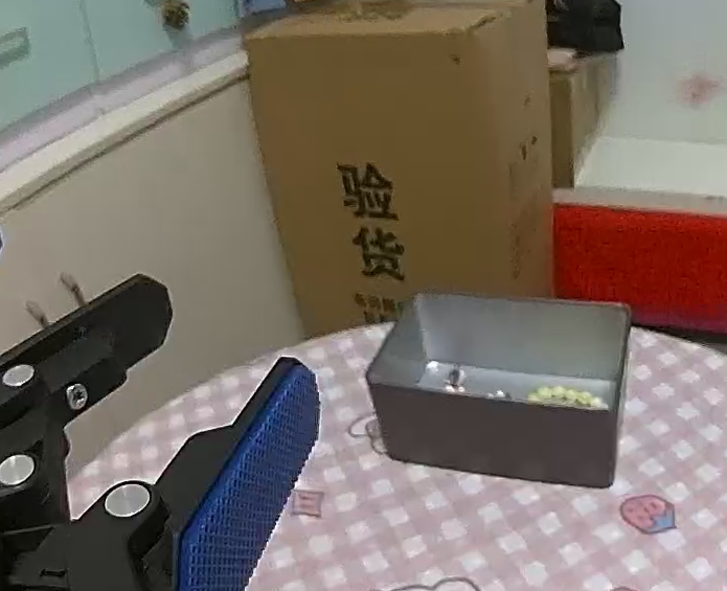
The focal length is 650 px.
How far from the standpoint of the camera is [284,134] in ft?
3.64

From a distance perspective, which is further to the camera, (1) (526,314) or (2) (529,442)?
(1) (526,314)

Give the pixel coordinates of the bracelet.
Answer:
[568,395]

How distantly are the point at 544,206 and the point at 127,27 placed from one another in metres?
0.85

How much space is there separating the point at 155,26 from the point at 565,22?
80.7cm

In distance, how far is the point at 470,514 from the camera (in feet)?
1.18

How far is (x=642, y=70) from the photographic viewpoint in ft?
4.61

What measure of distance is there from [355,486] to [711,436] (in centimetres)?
22.4

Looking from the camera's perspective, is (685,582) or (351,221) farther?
(351,221)

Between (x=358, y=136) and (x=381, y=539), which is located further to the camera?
(x=358, y=136)

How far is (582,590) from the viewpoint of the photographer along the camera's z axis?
0.983ft

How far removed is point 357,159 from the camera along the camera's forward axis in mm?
1056

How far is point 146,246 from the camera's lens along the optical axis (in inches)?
38.79

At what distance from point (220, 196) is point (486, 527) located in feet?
2.88

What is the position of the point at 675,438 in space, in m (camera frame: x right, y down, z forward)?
(0.188, 0.095, 0.365)

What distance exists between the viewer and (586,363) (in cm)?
41.5

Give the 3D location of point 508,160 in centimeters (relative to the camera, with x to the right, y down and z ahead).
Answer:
(23.0, -21.5, 99.7)

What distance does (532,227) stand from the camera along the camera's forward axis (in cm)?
117.5
